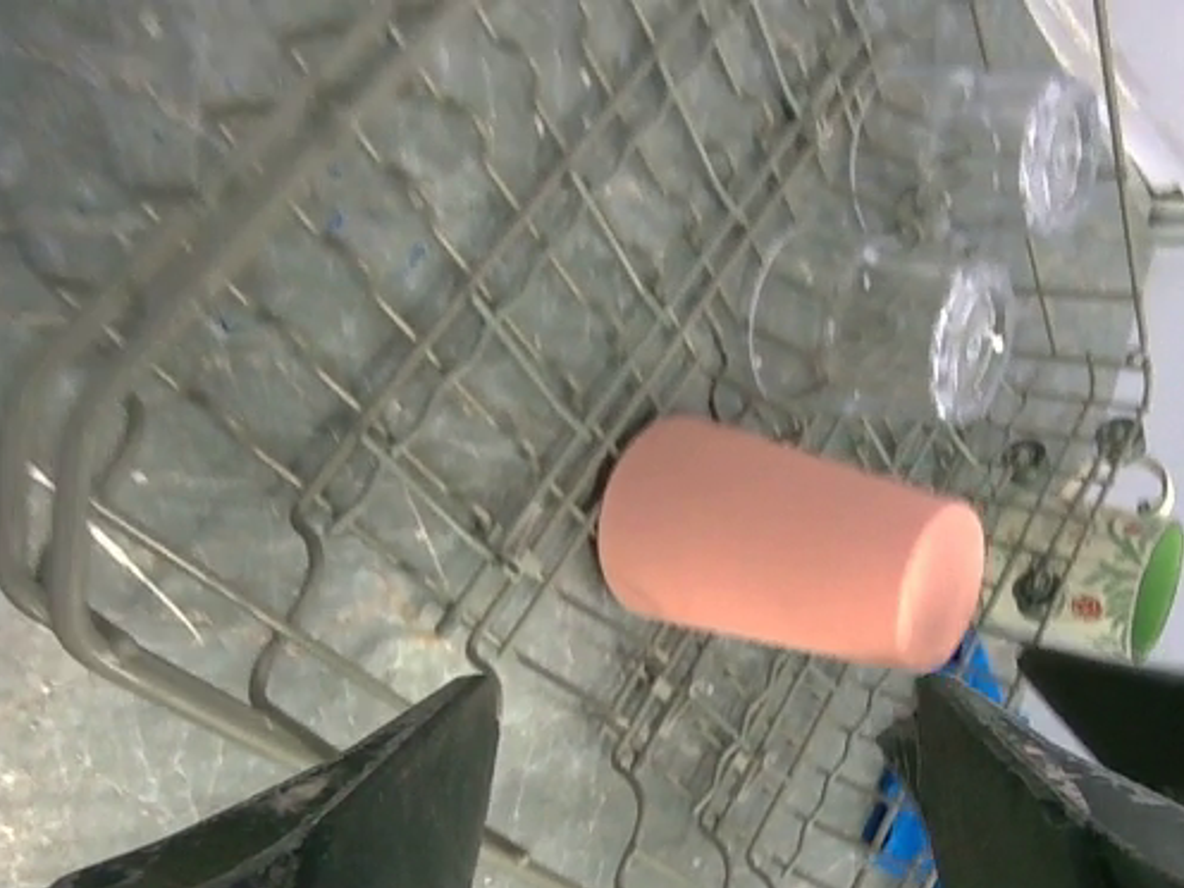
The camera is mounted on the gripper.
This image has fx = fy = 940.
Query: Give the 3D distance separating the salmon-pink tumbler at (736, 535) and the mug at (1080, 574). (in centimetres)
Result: 38.9 cm
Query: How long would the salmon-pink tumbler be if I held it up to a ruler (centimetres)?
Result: 14.4 cm
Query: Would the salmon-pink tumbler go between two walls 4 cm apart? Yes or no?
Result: no
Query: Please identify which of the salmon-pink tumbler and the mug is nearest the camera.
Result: the salmon-pink tumbler
